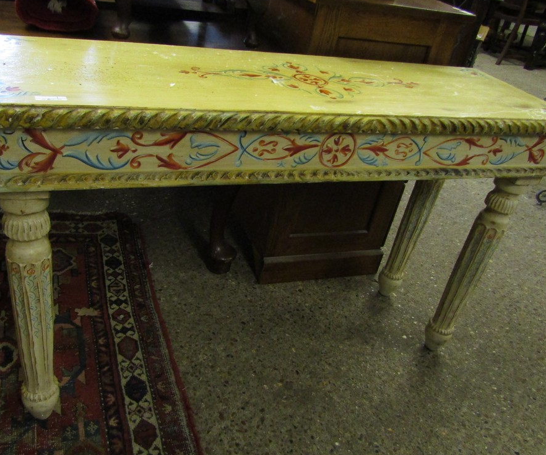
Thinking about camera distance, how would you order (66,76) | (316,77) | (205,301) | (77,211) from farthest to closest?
(77,211) > (205,301) > (316,77) > (66,76)

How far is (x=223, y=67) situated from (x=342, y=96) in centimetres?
27

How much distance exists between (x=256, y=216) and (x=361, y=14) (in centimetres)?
72

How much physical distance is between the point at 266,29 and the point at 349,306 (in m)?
0.98

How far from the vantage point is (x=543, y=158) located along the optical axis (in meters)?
1.25

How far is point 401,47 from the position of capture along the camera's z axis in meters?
1.53

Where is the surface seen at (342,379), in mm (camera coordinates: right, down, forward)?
(190, 422, 1454)

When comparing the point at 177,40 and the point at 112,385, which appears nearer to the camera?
the point at 112,385

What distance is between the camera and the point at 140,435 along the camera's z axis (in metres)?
1.17

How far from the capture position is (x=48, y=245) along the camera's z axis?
0.94 m

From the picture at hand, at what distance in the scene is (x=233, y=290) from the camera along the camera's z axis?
1.71m

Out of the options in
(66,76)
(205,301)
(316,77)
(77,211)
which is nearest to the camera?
(66,76)

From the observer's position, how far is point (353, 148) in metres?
1.05

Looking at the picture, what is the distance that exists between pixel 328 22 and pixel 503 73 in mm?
3931

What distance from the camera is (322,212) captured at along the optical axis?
5.54 feet

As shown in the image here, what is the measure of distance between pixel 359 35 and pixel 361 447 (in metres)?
1.08

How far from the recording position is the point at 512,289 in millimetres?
1984

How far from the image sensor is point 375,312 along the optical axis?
1731 millimetres

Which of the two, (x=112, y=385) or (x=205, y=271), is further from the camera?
(x=205, y=271)

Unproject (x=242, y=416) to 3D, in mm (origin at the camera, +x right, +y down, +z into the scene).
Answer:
(-75, 467, 1288)

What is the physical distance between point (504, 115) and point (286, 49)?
72 centimetres

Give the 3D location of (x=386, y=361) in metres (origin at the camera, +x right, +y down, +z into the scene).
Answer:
(0.33, 0.39, 1.54)

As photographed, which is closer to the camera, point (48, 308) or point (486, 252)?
point (48, 308)
